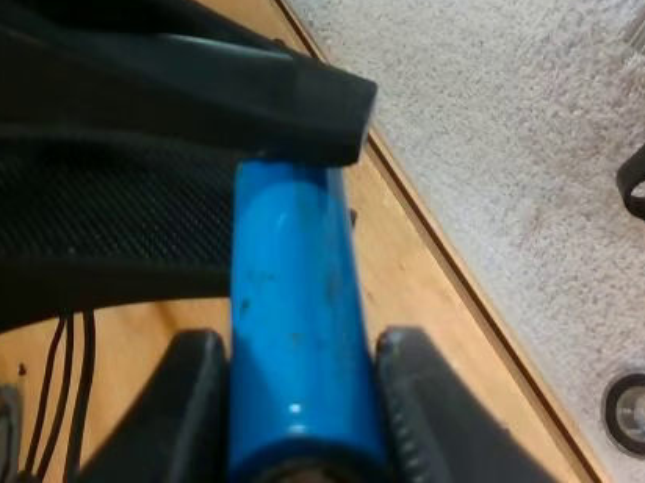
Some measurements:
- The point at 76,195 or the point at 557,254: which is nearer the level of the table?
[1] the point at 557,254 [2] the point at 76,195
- 1
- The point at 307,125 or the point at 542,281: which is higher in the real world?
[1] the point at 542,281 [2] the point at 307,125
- 2
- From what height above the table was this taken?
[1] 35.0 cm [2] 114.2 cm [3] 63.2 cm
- 1
